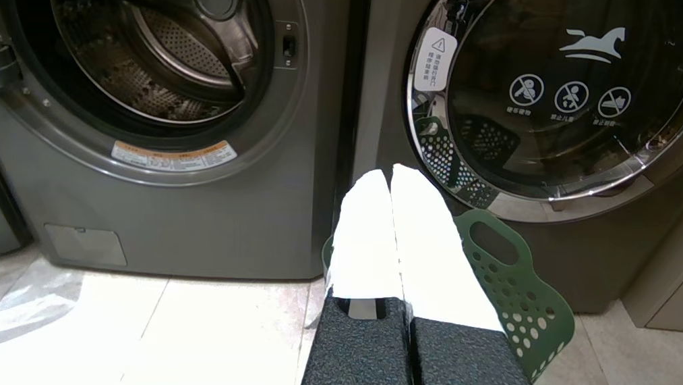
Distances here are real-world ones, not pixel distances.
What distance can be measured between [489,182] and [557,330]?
0.915ft

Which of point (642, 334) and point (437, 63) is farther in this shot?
point (642, 334)

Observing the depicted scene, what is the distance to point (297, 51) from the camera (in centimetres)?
75.9

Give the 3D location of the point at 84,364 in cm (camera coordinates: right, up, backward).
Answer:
(-51.3, -34.3, -88.5)

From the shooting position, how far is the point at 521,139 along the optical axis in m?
0.767

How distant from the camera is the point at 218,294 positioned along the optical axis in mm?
1045

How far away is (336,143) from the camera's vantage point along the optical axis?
0.856 m

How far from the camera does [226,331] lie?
3.164ft

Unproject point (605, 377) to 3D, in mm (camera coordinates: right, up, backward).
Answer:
(584, -407, -943)

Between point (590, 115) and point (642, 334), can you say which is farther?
point (642, 334)

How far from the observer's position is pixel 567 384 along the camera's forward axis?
921mm

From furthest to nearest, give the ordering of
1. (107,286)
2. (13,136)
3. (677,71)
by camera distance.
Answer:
(107,286), (13,136), (677,71)

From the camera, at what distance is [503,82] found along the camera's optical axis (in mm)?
708

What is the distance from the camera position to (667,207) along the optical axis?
851 mm

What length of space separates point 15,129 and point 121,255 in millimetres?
338

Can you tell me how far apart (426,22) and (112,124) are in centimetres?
62.0

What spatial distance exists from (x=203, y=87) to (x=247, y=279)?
572 millimetres
